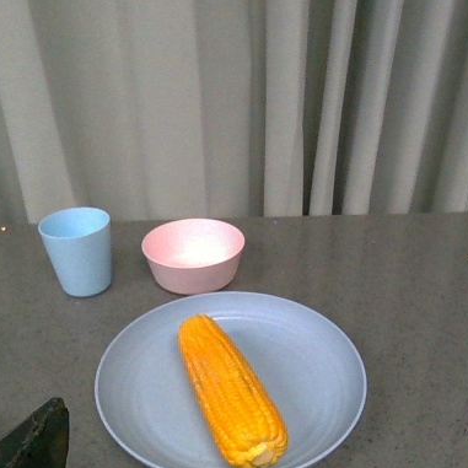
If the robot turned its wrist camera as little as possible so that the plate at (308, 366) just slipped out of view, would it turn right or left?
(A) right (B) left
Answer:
(B)
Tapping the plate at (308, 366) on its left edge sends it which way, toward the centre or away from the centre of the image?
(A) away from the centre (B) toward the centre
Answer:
(A)
